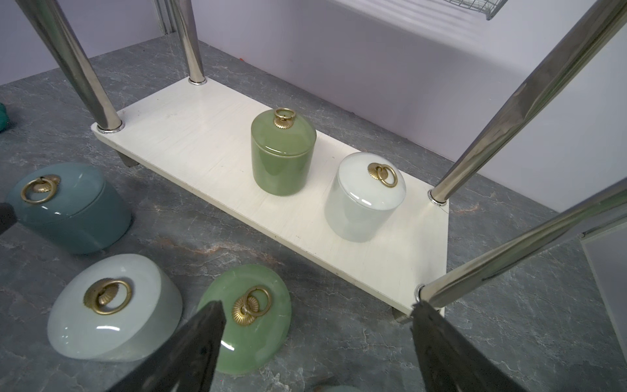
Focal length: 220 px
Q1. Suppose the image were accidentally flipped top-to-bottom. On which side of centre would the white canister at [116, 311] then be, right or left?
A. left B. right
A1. A.

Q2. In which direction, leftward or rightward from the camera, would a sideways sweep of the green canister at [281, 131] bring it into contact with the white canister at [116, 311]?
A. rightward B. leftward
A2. B.

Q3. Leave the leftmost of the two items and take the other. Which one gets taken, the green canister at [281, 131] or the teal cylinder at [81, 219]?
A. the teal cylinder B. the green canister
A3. B.

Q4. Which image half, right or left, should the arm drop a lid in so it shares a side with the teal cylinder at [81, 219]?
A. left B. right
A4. A.

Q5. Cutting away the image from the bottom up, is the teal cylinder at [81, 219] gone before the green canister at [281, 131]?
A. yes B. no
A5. A.

